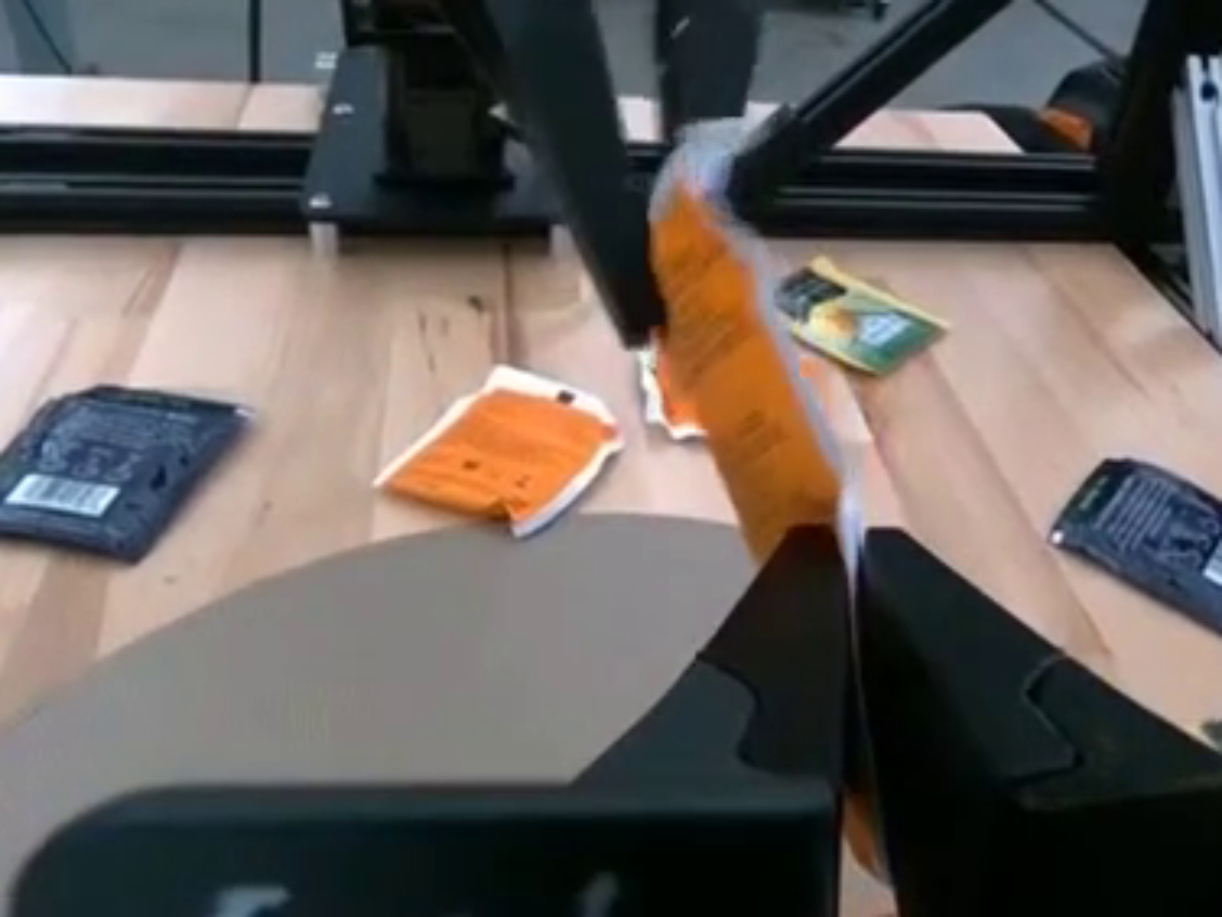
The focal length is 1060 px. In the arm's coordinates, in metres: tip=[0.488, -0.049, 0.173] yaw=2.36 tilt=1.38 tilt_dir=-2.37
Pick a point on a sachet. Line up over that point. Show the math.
Sachet: at (742, 372)
Going straight down, the gripper lands: below the picture
Gap right in the picture ≈ -0.013 m
Gap up in the picture ≈ 0.016 m
Picture right, in the arm's axes = (cos(yaw), sin(yaw)) = (cos(2.36), sin(2.36)) = (-0.710, 0.704)
Picture up, in the arm's axes = (-sin(yaw), cos(yaw)) = (-0.704, -0.710)
Move = gap right × picture right + gap up × picture up = -0.013 × (-0.710, 0.704) + 0.016 × (-0.704, -0.710) = (-0.002, -0.021) m
Target = tip + move = (0.488, -0.049) + (-0.002, -0.021) = (0.486, -0.070) m
Length of the move = √((-0.002)² + (-0.021)²) = 0.021 m
Already lined up (within 0.02 m)? 0.021 ≥ 0.02, so no
